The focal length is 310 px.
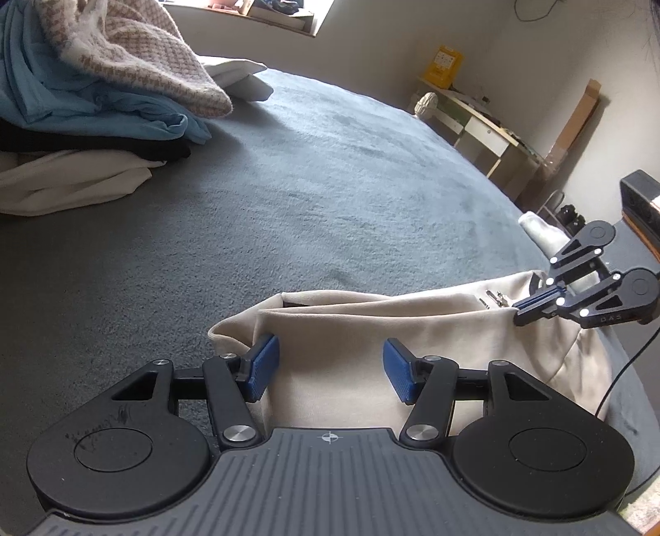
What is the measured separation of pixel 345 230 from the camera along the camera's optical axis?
1.009 feet

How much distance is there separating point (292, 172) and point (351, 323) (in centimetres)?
23.4

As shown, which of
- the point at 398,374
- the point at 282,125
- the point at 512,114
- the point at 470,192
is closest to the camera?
the point at 398,374

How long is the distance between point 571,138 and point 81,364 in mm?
2073

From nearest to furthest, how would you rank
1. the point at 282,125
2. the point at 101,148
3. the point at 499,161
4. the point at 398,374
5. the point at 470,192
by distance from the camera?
the point at 398,374 < the point at 101,148 < the point at 282,125 < the point at 470,192 < the point at 499,161

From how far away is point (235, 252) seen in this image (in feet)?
0.74

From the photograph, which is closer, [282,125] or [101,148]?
[101,148]

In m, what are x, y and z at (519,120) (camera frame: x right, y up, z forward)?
(1.210, 0.973, 1.543)

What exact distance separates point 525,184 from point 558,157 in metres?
0.28

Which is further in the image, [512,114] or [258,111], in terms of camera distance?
[512,114]

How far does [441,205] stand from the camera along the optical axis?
1.607 ft

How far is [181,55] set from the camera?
0.29 meters

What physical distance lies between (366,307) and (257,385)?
0.350 ft

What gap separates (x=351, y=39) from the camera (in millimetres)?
1334

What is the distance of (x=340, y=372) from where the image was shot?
0.16m

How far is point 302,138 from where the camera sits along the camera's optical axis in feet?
1.44

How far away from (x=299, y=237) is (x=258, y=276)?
2.57 inches

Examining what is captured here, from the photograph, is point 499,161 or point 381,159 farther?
point 499,161

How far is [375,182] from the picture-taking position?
438mm

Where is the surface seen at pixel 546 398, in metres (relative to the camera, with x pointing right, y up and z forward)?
(0.057, -0.034, 0.062)

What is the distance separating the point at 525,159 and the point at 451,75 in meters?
0.66

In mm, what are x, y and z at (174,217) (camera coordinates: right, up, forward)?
(-125, 43, 222)

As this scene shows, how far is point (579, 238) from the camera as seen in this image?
24.2 centimetres
